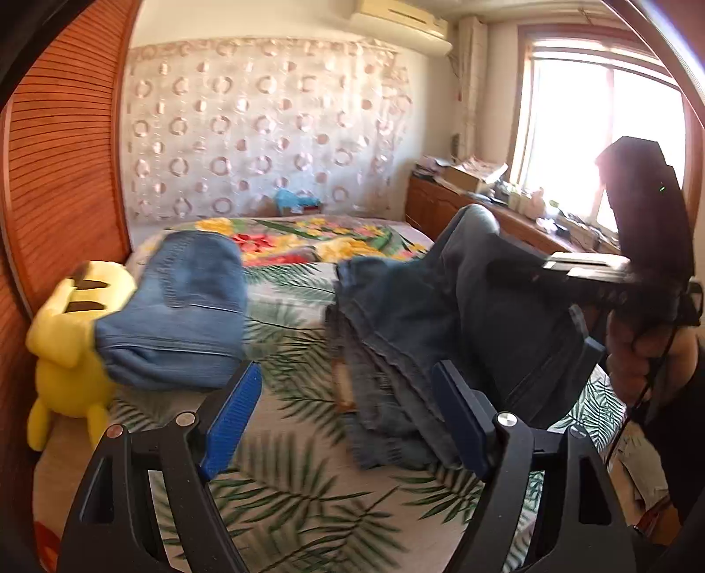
Query: Let me know the depth of the spot at pixel column 198, row 285.
[A] 56 centimeters
[B] 31 centimeters
Result: [B] 31 centimeters
Query: In this picture, how far from the camera is the spot at pixel column 348, row 119?
[A] 104 centimeters
[B] 175 centimeters
[C] 61 centimeters
[D] 297 centimeters
Result: [B] 175 centimeters
Query: How much distance separates the camera from the spot at pixel column 483, row 441?
[A] 1 centimeter
[B] 6 centimeters
[C] 2 centimeters
[D] 4 centimeters
Result: [B] 6 centimeters
